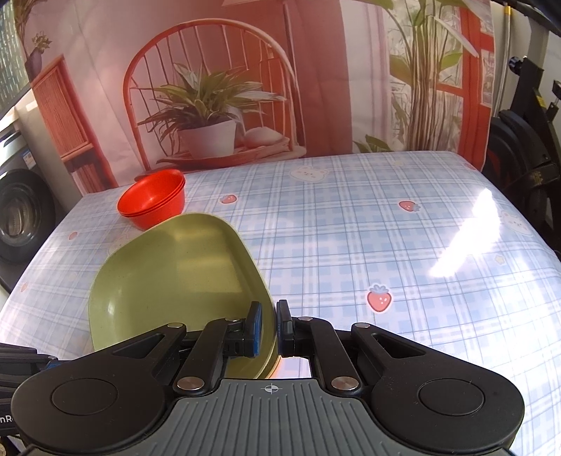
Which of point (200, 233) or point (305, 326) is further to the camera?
point (200, 233)

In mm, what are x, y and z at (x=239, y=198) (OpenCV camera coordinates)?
(-47, -75, 418)

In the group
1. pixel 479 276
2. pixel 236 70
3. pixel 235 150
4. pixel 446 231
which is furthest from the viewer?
pixel 235 150

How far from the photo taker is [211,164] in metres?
0.63

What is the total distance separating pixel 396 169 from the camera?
40.3 cm

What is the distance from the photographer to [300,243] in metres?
0.32

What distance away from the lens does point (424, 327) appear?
8.16 inches

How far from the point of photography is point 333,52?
16.56 inches

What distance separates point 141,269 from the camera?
0.20m

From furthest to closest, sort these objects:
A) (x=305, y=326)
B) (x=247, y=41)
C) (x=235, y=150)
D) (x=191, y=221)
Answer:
(x=235, y=150)
(x=247, y=41)
(x=191, y=221)
(x=305, y=326)

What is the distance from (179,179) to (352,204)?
0.890 feet

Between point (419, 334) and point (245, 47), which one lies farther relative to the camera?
point (245, 47)

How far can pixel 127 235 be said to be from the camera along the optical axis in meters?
0.41

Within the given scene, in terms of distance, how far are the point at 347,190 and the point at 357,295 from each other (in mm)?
186

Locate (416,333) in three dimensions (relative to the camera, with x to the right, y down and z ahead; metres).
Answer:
(0.137, 0.082, 0.206)

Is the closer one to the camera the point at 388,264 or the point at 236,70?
the point at 388,264

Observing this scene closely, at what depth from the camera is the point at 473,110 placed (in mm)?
429

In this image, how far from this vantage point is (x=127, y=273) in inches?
7.57

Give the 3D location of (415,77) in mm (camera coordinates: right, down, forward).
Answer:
(324, -368, 423)

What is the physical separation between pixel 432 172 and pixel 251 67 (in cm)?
41.4

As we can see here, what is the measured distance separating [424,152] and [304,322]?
50.2 cm

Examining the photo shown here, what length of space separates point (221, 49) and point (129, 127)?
312 mm

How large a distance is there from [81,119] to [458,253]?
876 mm
